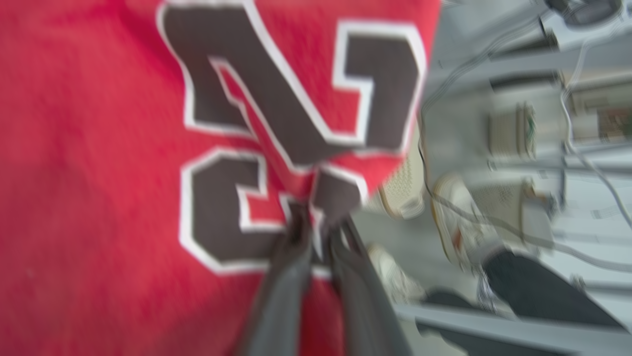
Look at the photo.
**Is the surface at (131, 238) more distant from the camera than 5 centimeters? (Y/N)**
Y

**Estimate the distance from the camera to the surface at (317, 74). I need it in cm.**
8.9 centimeters.

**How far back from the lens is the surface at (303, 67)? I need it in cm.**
Somewhere near 9.0 centimeters.

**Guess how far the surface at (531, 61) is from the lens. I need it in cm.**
That's 56.8 centimeters.

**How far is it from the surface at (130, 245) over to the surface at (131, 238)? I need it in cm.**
Estimated: 0.3 centimeters.

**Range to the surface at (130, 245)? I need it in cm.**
It's 10.1 centimeters away.

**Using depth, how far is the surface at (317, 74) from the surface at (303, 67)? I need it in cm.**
0.5 centimeters

